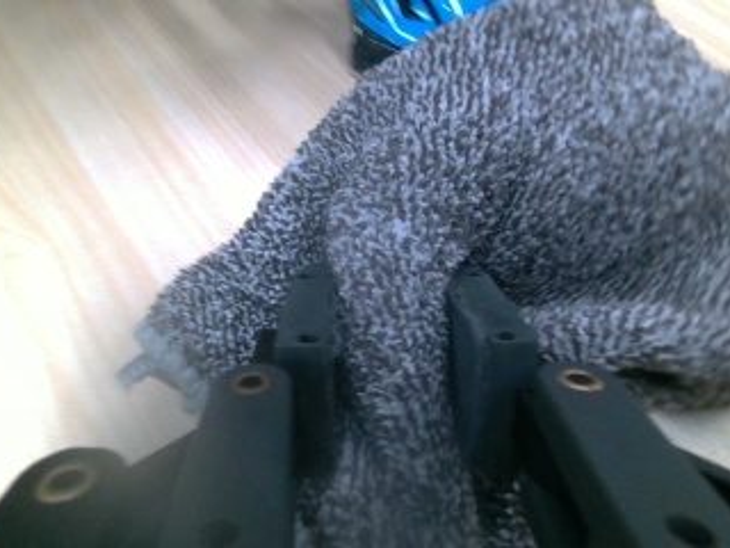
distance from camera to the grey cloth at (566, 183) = 0.089 metres
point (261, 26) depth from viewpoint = 0.172 metres
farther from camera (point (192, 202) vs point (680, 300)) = point (192, 202)
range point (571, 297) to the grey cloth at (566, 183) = 0.022 metres
